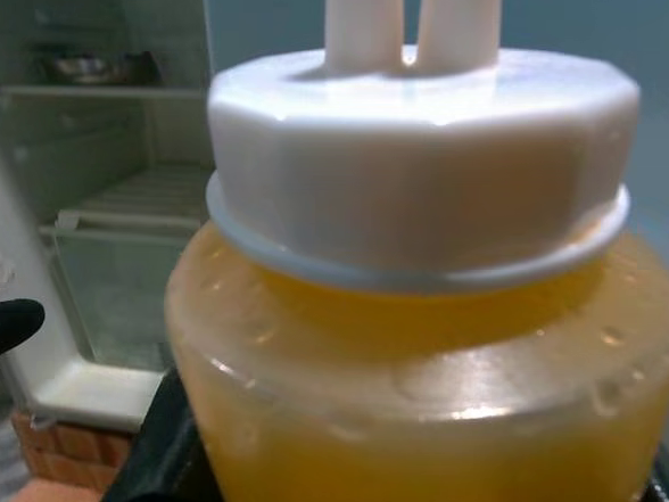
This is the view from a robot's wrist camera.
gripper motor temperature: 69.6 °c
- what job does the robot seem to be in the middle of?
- probably putting something in the fridge or taking it out
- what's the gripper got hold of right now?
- it looks to be holding a translucent bottle with a white cap and something yellowish inside.
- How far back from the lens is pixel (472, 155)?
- Around 108 millimeters
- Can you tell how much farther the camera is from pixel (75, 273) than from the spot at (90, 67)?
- Around 94 millimeters
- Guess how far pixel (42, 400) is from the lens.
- Around 622 millimeters
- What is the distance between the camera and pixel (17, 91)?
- Around 518 millimeters
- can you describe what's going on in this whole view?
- a plastic bottle with a white ridged cap and yellowish contents fills most of the view, very close to the camera. behind it on the left is an open fridge with mostly empty shelves and a clear drawer at the bottom. there's some reddish brick-like surface below the fridge and a plain blue-grey area on the right.
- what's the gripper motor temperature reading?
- 69.6 °c
